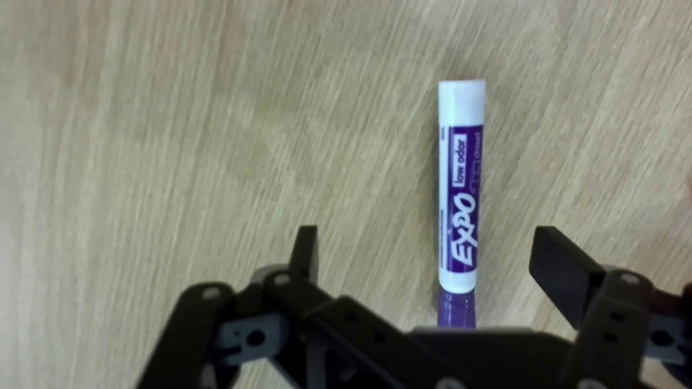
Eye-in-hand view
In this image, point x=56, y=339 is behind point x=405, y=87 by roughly 1.1 in.
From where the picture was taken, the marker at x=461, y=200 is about 6.5 in away.
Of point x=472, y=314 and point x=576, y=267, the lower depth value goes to point x=576, y=267.
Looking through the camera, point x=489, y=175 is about 7.0 in away.
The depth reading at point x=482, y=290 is 7.7 in.
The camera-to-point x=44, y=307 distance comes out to 7.5 in.
